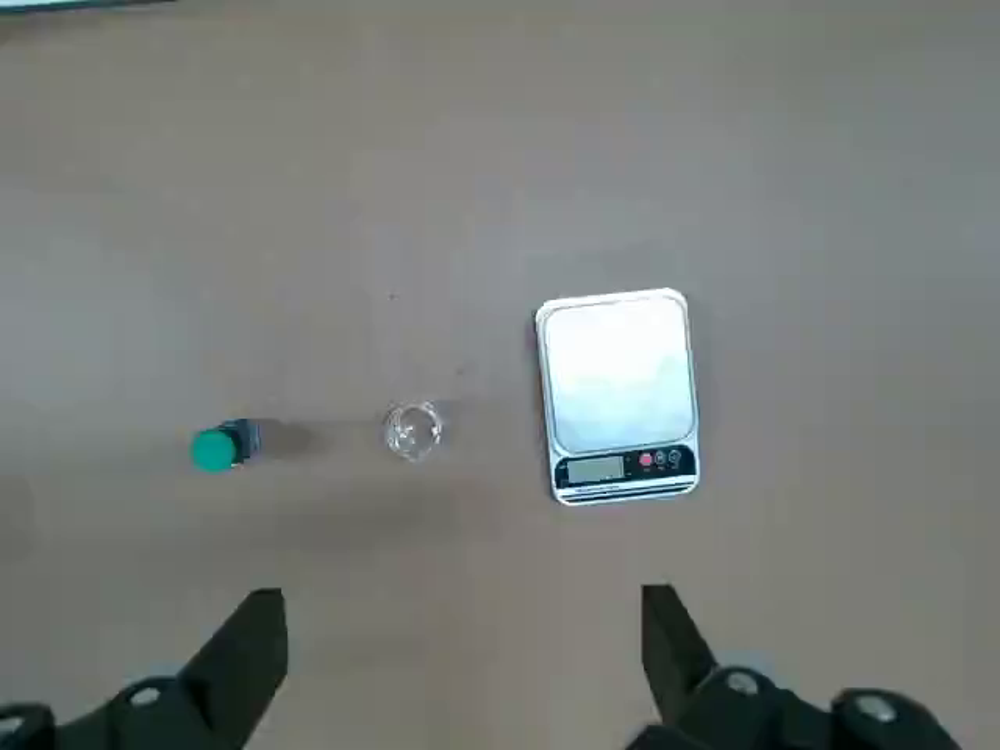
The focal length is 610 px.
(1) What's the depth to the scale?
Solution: 57.3 cm
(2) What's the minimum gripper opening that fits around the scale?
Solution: 14.5 cm
